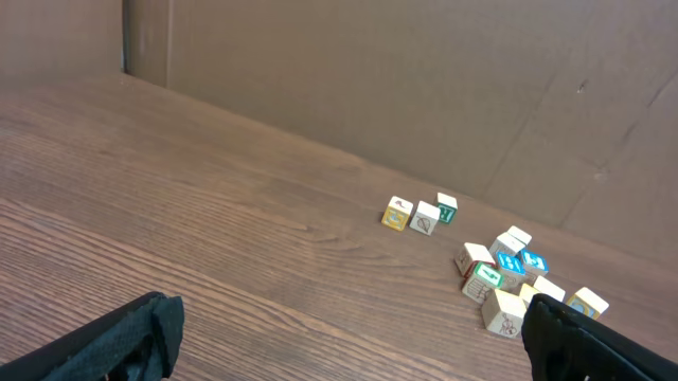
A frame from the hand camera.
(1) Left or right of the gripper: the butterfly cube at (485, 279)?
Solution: right
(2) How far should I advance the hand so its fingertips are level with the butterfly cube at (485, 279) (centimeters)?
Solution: approx. 21.8 centimetres
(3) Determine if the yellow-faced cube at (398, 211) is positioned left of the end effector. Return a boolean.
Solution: false
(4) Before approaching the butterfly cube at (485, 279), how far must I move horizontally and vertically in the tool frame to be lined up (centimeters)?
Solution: right: 15.7 centimetres, down: 17.5 centimetres
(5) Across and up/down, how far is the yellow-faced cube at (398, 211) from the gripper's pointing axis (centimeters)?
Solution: right: 7.6 centimetres, down: 14.7 centimetres
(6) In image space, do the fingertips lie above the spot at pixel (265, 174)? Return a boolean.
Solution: false
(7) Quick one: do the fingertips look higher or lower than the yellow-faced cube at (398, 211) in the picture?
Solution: lower
